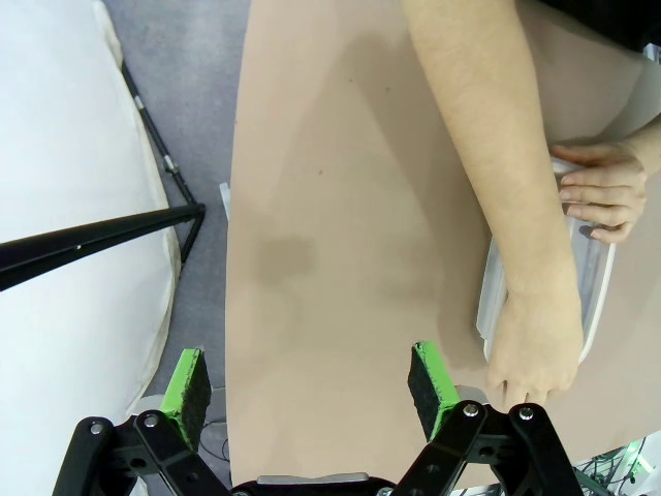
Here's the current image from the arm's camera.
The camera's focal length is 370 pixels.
<question>Does the point at (60, 17) or the point at (142, 29) sit farther from the camera?</question>
<answer>The point at (142, 29)</answer>
<question>Need to know the nearer one: the point at (537, 470) or the point at (188, 64).</question>
<answer>The point at (537, 470)</answer>
<question>Compute the norm of the vector from the point at (188, 64) to the point at (392, 39). Report lengths in centimetres.</question>
<answer>105.4 centimeters</answer>
<question>distance camera the point at (392, 39)
Report lengths in centimetres.</question>
<answer>29.7 centimeters</answer>
<question>What is the distance between the point at (214, 291) and the point at (142, 29), measured point to point, in centimetres?</question>
<answer>98.8 centimeters</answer>
<question>Length of the straight line joining the point at (537, 470) and the point at (60, 17), in centimetres?</question>
<answer>123.7 centimeters</answer>
